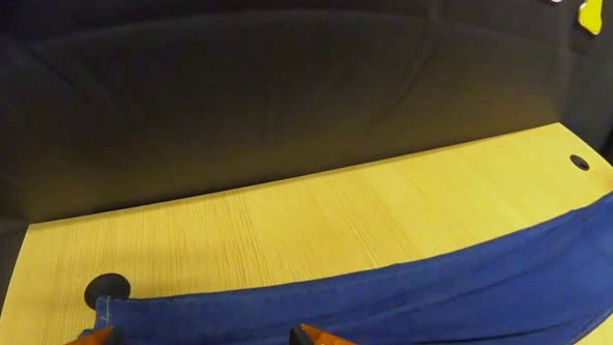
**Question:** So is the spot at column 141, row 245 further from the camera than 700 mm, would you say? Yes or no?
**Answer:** no

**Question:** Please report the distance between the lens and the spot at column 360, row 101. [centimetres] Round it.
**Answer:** 29 cm

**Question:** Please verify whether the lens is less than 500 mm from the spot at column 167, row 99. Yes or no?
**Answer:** yes

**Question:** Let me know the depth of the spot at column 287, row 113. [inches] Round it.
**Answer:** 11 in

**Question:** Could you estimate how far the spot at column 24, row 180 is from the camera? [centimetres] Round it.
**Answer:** 21 cm

